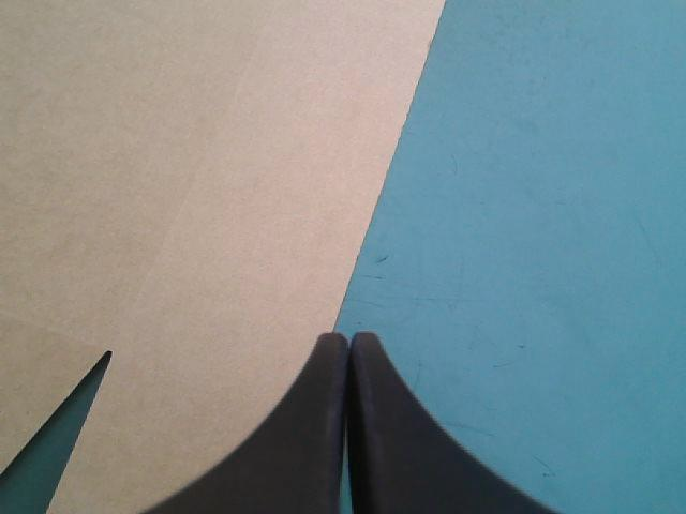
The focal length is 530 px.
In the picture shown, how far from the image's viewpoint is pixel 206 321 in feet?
0.90

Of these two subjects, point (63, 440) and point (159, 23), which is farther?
point (159, 23)

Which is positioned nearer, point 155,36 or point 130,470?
point 130,470

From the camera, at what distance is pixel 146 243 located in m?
0.28

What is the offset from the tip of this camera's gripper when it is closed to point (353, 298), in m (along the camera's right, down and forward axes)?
(0.005, 0.003, 0.162)

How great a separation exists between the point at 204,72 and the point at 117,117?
56 mm

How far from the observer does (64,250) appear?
277 mm

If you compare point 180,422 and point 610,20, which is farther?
point 610,20

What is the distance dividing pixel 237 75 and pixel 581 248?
8.82 inches

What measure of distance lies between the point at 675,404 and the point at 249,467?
294 mm

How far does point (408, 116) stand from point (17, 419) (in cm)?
25.9

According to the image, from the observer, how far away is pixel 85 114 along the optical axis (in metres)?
0.30

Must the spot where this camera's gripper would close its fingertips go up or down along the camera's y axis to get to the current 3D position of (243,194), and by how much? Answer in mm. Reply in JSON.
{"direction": "up", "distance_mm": 53}

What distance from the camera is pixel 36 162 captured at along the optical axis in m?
0.29

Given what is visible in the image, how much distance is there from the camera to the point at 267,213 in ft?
0.96

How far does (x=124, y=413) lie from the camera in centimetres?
25.8

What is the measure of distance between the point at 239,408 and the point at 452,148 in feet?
0.62

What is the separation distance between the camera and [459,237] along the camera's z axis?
30.0cm

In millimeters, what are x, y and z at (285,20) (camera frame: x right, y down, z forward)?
(-35, -131, 329)

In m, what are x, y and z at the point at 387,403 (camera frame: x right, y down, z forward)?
(0.008, 0.028, 0.088)

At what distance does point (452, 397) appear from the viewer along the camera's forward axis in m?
0.28

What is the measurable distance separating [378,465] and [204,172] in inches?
9.76

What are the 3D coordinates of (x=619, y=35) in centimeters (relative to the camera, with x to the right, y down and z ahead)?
(18.1, -12.8, 34.9)

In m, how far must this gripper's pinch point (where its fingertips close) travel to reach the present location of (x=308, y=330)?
0.16

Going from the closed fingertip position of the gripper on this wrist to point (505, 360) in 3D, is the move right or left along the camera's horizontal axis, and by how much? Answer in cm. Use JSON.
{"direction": "right", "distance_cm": 8.6}
